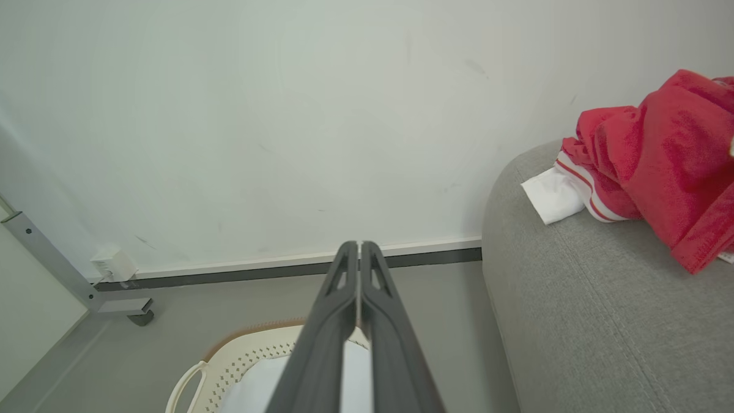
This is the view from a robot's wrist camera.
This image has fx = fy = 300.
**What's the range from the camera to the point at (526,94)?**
52.6cm

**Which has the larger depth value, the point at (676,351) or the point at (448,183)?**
the point at (448,183)

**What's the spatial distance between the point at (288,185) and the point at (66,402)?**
73.9cm

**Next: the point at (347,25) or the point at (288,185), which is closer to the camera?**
the point at (347,25)

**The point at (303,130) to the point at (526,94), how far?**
41.1cm

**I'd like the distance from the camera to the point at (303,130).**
60.5cm

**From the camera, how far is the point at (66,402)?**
61.4cm

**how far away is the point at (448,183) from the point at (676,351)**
48.3cm

